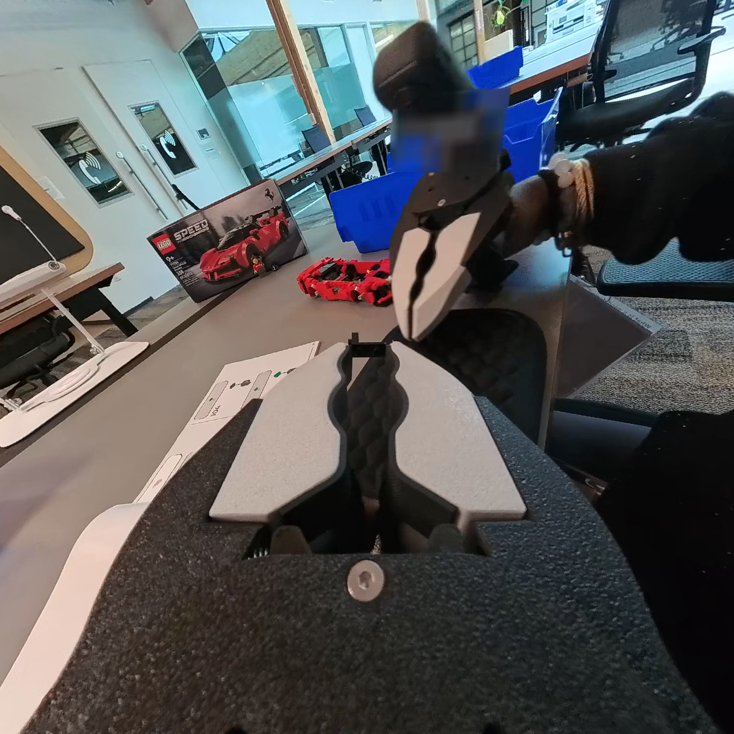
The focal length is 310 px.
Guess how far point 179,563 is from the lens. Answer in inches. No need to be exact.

2 inches.

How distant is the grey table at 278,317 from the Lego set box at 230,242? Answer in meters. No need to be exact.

0.28 meters.

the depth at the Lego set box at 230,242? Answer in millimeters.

605 millimeters.

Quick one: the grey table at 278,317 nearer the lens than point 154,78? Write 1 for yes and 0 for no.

1

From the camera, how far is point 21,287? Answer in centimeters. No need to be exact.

43 centimeters.

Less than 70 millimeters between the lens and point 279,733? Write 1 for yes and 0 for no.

1

